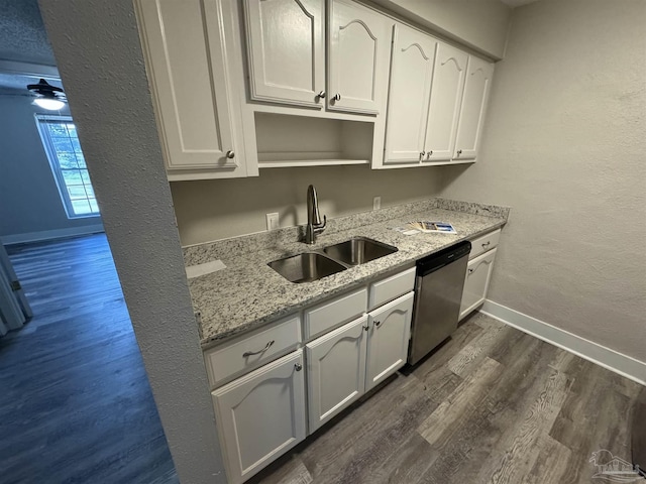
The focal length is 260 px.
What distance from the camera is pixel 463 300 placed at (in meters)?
2.08

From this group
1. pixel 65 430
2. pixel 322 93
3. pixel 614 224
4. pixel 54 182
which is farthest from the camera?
pixel 54 182

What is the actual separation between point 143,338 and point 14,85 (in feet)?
18.4

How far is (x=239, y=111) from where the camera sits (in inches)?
40.1

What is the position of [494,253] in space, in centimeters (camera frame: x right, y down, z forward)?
(148, 10, 224)

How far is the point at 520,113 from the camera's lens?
6.35ft

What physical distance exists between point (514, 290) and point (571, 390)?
0.77m

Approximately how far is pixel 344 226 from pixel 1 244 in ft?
9.62

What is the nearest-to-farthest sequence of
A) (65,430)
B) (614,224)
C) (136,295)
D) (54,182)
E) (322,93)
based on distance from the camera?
(136,295)
(322,93)
(65,430)
(614,224)
(54,182)

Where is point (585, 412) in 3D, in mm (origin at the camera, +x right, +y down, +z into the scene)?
(1555, 1012, 1535)

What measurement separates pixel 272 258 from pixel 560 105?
2.17 meters

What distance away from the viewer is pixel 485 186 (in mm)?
2230

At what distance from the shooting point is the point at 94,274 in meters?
3.27

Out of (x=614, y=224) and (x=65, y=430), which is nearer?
(x=65, y=430)

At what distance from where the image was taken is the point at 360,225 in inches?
77.4

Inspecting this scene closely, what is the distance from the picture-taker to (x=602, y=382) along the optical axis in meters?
1.74

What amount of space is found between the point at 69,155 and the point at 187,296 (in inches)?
244

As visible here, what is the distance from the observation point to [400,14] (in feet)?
4.39

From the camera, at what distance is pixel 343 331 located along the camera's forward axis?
4.04 ft

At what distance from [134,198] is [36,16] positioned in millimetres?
2448

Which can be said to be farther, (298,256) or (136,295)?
(298,256)

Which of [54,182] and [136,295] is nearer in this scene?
[136,295]

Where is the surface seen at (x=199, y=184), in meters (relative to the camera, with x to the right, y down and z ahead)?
(-0.61, -0.28, 1.27)
